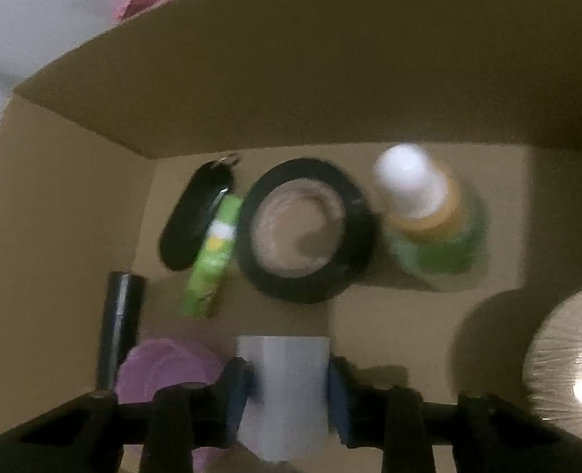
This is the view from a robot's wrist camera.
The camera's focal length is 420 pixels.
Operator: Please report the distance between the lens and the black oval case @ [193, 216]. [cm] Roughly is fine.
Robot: 23 cm.
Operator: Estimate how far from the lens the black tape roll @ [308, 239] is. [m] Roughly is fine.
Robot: 0.20 m.
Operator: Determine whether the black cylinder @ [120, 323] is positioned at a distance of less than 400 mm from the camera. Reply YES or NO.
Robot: YES.
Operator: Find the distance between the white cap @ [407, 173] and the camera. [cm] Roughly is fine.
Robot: 10 cm.
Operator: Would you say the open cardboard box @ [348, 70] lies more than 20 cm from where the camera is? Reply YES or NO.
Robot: NO.
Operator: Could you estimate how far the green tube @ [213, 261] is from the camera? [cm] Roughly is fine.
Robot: 22 cm.
